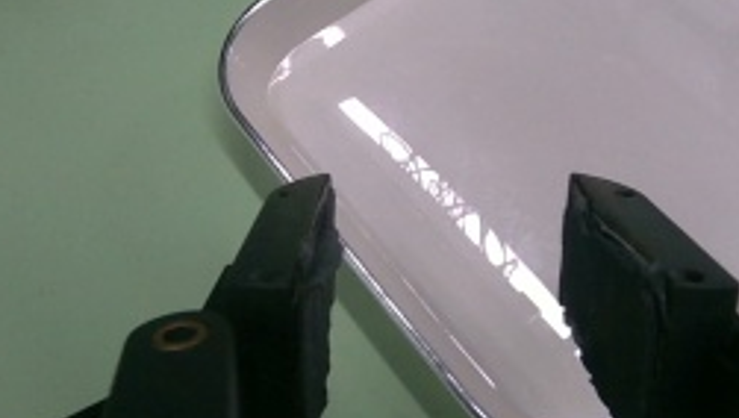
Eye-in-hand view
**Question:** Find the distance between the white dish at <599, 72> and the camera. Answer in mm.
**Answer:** around 180 mm

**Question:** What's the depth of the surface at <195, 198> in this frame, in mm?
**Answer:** around 181 mm

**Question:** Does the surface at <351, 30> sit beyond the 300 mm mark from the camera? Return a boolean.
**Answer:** false

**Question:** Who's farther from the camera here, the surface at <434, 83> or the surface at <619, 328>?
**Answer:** the surface at <434, 83>

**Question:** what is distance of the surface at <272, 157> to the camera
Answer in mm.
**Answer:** around 170 mm

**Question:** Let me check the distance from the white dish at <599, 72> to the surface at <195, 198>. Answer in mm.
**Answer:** around 120 mm

